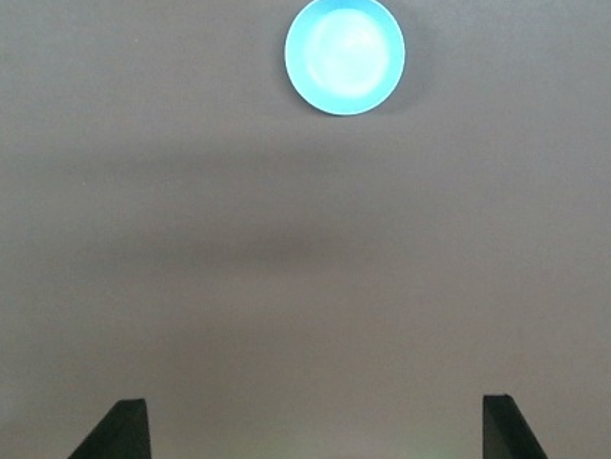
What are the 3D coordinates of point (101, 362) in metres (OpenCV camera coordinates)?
(-0.258, 0.169, 0.755)

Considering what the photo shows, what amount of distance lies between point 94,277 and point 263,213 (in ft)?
0.751

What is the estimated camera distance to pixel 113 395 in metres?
0.768

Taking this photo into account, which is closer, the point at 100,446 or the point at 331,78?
the point at 100,446

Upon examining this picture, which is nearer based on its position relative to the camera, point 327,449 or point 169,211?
point 169,211

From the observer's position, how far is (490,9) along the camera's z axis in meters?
0.560

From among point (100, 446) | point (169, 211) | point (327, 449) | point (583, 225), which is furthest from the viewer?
point (327, 449)

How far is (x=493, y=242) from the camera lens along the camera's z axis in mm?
636

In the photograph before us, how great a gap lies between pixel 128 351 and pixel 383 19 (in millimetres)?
508

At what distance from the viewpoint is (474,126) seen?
0.599m

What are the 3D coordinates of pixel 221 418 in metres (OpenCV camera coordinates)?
(-0.106, 0.243, 0.756)

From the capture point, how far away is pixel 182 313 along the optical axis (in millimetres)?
717

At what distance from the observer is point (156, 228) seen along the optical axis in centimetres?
68.7

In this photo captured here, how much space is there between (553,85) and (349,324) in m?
0.359

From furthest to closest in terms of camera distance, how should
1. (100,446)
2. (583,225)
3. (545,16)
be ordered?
(583,225) → (545,16) → (100,446)

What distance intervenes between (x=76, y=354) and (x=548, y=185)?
2.016ft

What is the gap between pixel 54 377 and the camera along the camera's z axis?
771mm

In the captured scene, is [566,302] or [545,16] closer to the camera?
[545,16]

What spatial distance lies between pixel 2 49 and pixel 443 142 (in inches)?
19.67

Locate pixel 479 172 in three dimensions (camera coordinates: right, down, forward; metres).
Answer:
(0.194, -0.064, 0.613)

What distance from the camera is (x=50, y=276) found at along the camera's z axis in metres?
0.726

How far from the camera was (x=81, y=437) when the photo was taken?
0.796 metres

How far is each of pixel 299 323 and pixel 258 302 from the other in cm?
5.6
